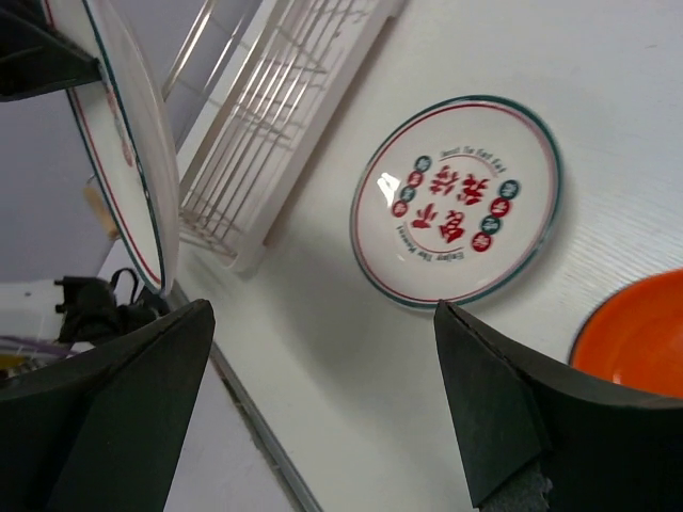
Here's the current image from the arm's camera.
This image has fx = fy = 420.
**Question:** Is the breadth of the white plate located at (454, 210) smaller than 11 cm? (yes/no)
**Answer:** No.

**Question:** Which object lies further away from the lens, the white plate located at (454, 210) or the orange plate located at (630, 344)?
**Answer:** I'd go with the white plate.

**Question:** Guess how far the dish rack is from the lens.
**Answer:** Roughly 59.0 cm.

